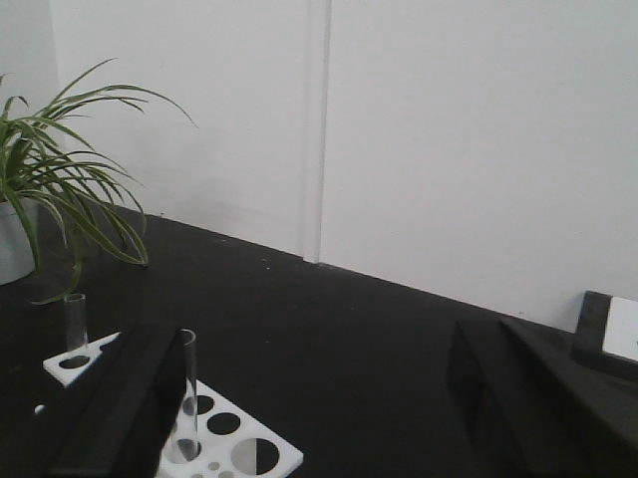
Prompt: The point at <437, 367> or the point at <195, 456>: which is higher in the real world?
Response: It's the point at <195, 456>.

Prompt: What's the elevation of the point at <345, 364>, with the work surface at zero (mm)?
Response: Its height is 0 mm.

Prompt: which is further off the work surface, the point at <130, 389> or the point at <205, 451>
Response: The point at <130, 389> is higher.

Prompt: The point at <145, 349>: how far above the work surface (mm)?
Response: Its height is 278 mm.

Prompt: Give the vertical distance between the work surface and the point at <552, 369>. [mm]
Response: It's 287 mm up.

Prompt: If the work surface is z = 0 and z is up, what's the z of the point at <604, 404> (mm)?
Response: Its height is 288 mm.

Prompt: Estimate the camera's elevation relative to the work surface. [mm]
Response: The camera is at 335 mm.

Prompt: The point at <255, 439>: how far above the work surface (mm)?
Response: It's 93 mm up.

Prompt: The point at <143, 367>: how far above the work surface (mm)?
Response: Its height is 278 mm.

